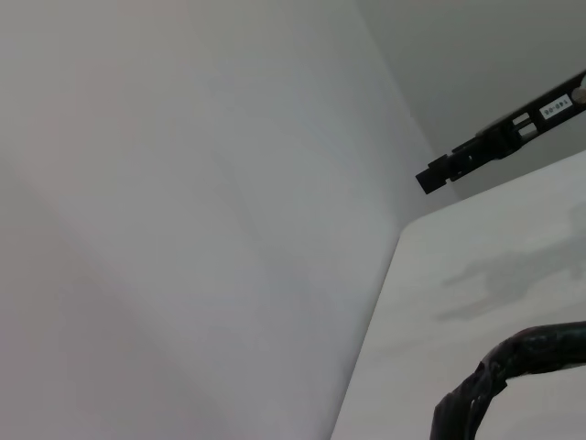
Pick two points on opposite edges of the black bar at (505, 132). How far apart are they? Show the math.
True size ≈ 2.9 cm
Edges: (498, 119), (516, 150)
Size in pixels = sqrt((516 - 498)^2 + (150 - 119)^2) = 36 px
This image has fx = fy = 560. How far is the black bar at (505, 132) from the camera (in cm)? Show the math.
Depth = focal length * true size / size in pixels = 560 * 2.9 / 36 = 45.1 cm
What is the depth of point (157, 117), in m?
0.435
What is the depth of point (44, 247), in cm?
32.5
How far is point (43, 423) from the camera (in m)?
0.292
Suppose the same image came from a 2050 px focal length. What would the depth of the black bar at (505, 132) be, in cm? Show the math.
Depth = focal length * true size / size in pixels = 2050 * 2.9 / 36 = 165.1 cm
